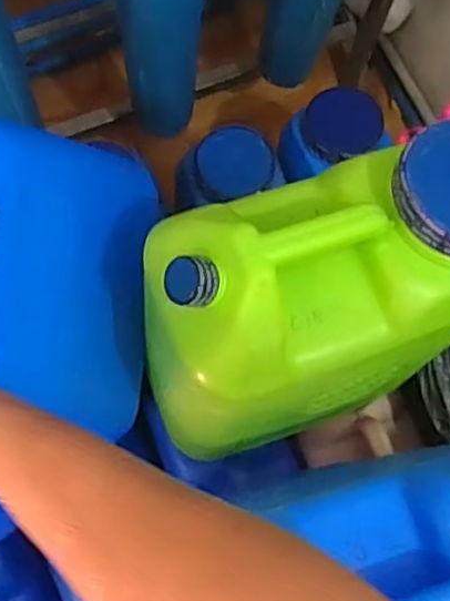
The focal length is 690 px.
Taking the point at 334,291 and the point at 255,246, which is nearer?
the point at 255,246

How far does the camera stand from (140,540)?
0.990ft

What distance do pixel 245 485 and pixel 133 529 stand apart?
0.620 meters

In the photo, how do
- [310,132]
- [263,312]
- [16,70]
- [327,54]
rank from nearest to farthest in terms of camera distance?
[263,312], [16,70], [310,132], [327,54]

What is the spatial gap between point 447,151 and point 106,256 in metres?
0.313

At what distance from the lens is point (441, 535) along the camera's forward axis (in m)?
0.541

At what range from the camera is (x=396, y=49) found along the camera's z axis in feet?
4.921

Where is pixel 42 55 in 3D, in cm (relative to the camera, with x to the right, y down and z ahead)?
(-37.1, -49.7, 137.9)

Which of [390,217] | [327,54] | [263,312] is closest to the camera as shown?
[263,312]

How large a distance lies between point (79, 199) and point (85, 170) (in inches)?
1.08

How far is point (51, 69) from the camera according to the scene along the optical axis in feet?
4.711

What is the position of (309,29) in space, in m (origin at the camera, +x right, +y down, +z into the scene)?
(0.134, -0.428, 1.073)

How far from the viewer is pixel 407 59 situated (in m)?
1.482

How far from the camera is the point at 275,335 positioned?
525mm

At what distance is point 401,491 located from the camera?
0.585m

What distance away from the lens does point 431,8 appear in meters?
1.343

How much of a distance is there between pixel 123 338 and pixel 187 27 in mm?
457

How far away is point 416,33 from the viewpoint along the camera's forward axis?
142.0cm

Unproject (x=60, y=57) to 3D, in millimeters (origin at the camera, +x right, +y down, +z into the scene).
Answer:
(-345, -511, 1424)

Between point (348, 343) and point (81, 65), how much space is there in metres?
1.187

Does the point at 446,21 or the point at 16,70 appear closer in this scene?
the point at 16,70

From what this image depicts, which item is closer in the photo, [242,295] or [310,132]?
[242,295]

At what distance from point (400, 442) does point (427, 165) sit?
0.544 meters
